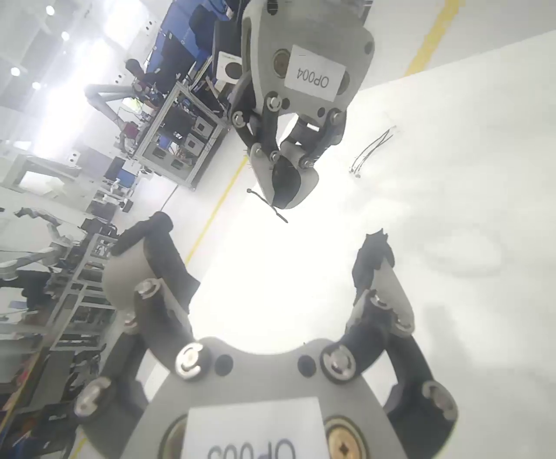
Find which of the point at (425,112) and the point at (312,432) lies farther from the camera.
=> The point at (425,112) is farther.
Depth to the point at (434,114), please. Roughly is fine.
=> Depth: 305 mm.
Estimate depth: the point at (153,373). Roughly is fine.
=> The point at (153,373) sits about 569 mm away.
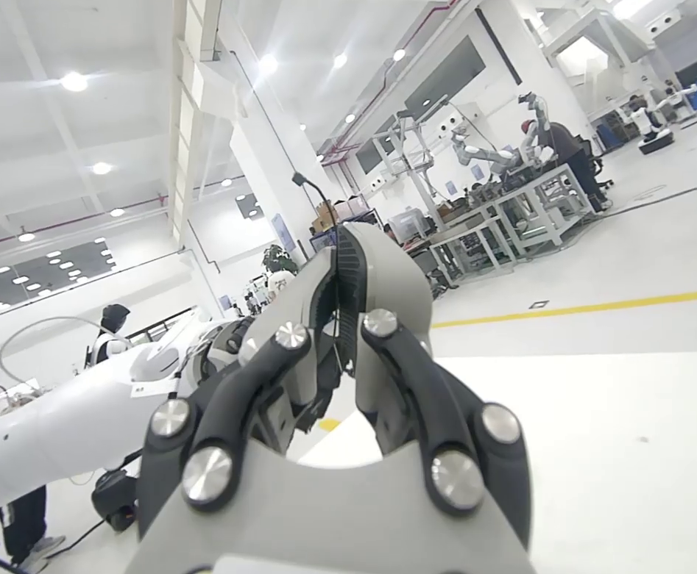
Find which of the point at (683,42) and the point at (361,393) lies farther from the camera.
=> The point at (683,42) is farther.
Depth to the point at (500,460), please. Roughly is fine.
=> Depth: 69 mm.
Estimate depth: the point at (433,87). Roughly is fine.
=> The point at (433,87) sits about 5681 mm away.
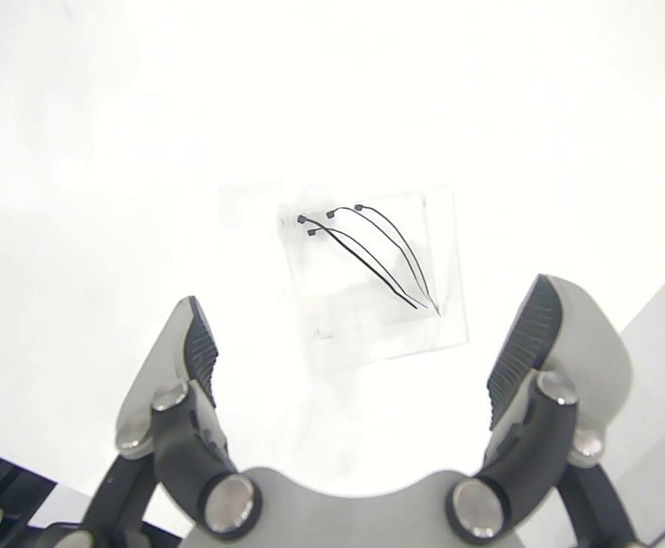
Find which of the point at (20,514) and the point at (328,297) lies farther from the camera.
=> The point at (20,514) is farther.
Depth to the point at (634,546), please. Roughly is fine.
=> Depth: 57 mm.
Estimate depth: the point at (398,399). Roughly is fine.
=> The point at (398,399) sits about 235 mm away.
